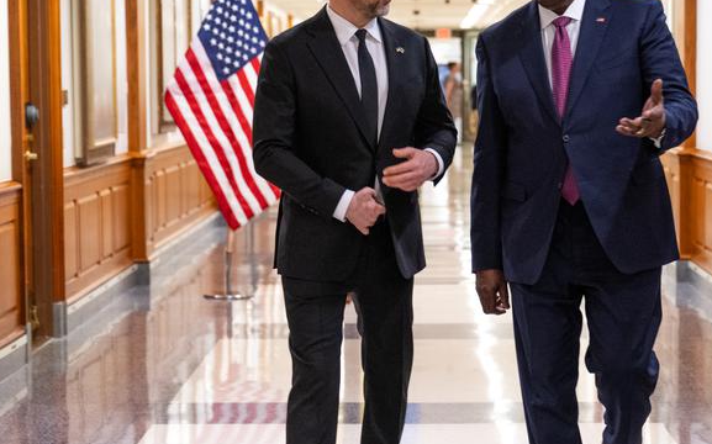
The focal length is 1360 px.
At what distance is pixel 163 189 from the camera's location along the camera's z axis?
38.1 ft

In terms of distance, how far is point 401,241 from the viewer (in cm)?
371

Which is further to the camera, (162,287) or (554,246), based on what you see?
(162,287)

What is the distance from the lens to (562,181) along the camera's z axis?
351 cm

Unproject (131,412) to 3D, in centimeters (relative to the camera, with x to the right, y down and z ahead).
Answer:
(-95, 81, 580)

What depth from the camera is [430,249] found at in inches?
480

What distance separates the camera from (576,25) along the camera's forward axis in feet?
11.6

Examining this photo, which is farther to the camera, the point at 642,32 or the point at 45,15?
the point at 45,15

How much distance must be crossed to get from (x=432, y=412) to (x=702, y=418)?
1.11 m

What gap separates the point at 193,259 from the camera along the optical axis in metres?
11.6

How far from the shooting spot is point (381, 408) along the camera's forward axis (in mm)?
3881

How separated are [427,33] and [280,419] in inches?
1288

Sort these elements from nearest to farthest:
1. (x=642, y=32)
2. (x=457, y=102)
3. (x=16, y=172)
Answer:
(x=642, y=32) → (x=16, y=172) → (x=457, y=102)

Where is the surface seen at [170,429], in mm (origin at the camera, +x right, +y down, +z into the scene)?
(-739, 831, 5466)

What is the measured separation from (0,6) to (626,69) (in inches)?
177

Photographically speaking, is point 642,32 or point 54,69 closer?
point 642,32

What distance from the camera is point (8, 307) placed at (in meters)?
7.03

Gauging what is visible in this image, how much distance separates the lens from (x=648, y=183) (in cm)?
353

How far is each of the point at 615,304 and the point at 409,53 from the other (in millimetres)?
892

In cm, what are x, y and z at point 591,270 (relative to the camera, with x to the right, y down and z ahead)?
(62, 13, 356)

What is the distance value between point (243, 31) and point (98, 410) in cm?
359

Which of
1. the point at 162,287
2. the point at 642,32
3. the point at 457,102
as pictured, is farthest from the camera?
the point at 457,102

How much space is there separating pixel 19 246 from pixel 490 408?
9.85 ft
